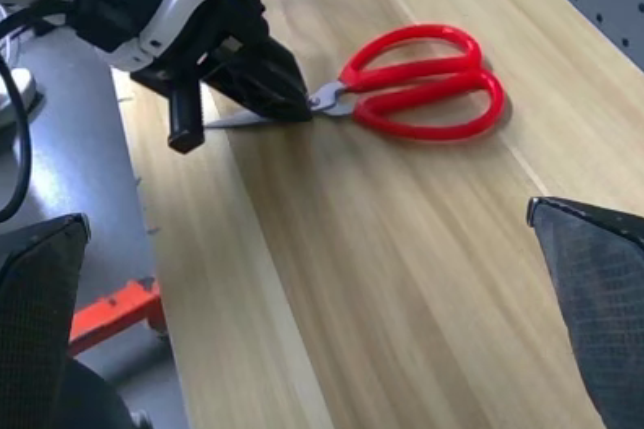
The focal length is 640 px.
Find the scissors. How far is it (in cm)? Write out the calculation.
Position in the image: (420, 82)
Opposite edges: (329, 82), (500, 82)
Span in the image = 500 - 329 = 171 px
Actual span ≈ 9.2 cm
Depth = focal length * actual span / span in the image = 640 * 9.2 / 171 = 34.4 cm
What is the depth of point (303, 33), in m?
0.391
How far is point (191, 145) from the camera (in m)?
0.314
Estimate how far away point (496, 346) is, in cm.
26.0
